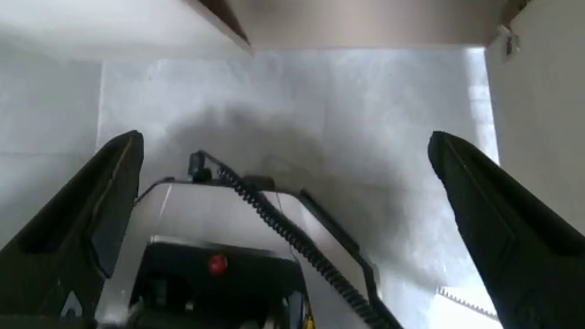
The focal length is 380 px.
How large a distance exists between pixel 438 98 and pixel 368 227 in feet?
0.91

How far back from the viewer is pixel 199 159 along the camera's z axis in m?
0.64

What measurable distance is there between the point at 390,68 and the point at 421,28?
0.317ft

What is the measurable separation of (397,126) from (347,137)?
9.5 cm

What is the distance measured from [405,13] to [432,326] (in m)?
0.58

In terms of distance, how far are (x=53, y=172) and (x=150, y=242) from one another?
0.35 meters

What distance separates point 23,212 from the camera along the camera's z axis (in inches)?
28.92

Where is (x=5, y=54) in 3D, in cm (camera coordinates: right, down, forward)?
(-51.5, -19.8, 63.4)

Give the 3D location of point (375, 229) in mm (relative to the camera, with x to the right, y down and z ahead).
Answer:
(162, 128, 772)

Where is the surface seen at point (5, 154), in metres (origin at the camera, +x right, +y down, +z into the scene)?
(-0.542, -0.019, 0.674)

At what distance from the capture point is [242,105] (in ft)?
2.66

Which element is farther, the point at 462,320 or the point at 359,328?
the point at 462,320

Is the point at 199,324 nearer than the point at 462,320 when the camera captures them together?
Yes

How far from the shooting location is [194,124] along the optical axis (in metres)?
0.84

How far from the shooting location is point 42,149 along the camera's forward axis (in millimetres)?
752

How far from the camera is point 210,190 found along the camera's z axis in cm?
59.2

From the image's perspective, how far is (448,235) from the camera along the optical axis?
28.99 inches

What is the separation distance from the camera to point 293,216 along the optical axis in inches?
22.41

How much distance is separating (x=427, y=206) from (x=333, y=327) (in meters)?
0.30

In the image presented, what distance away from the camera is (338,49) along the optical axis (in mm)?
738
